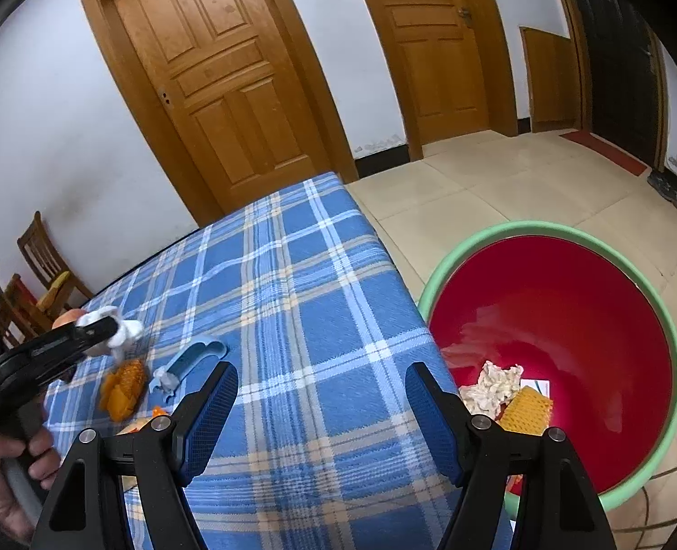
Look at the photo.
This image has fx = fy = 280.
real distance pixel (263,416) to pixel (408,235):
1058mm
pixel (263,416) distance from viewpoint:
150mm
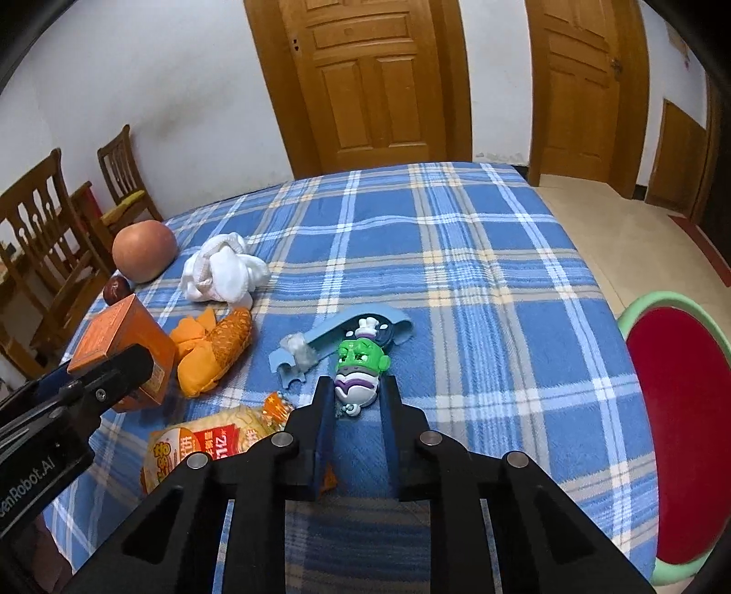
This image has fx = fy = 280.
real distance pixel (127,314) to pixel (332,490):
127mm
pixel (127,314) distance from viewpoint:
105mm
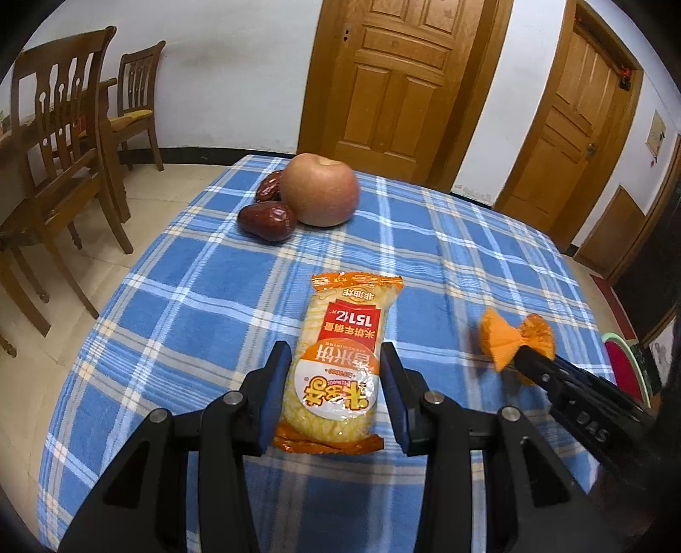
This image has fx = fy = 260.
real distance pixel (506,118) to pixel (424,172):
711mm
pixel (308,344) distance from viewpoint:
108mm
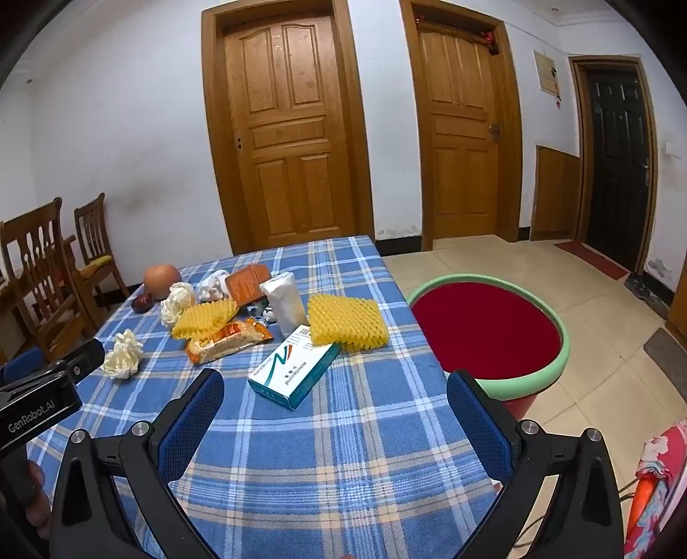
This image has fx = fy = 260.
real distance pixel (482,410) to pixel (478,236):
2385mm
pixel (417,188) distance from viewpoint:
1649mm
